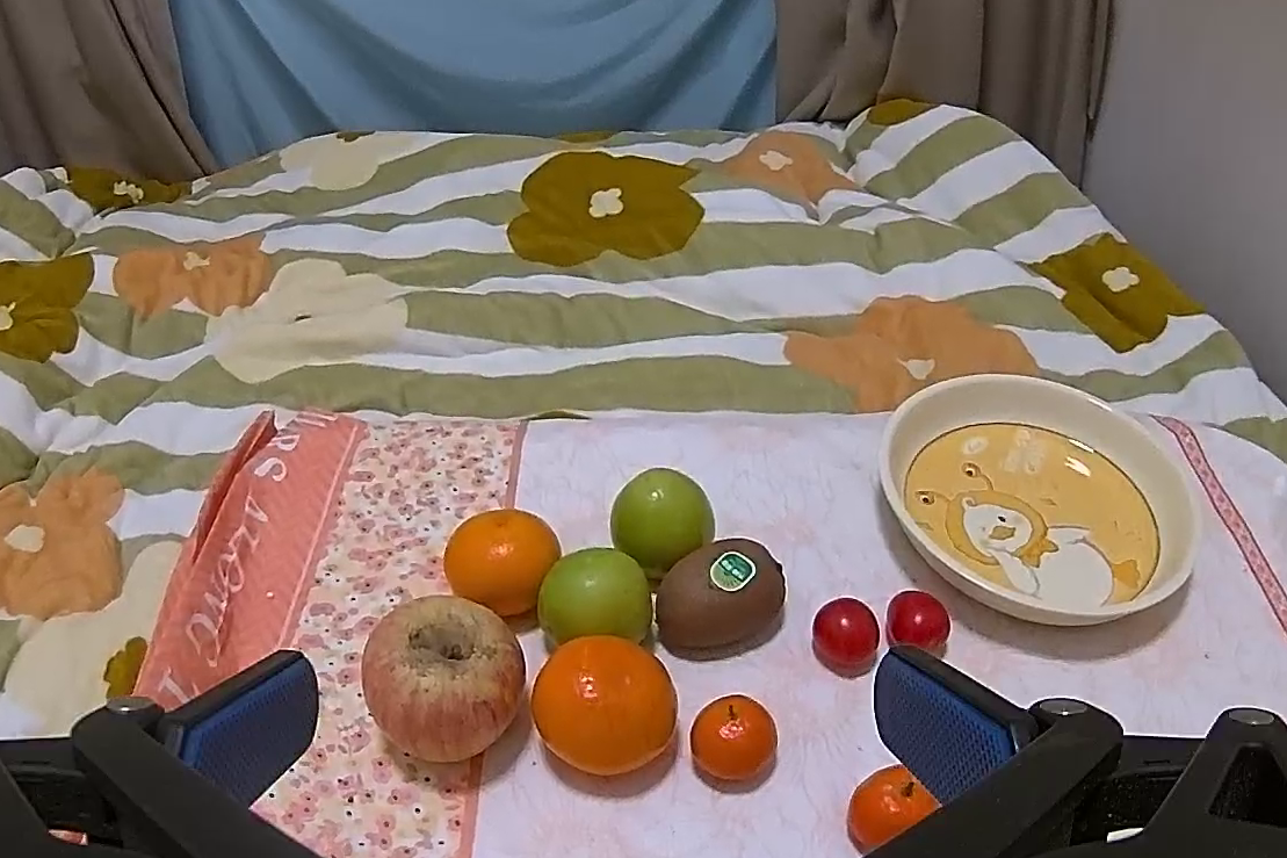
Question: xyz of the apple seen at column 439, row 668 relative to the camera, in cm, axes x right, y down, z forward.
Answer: [-6.3, 8.2, 33.8]

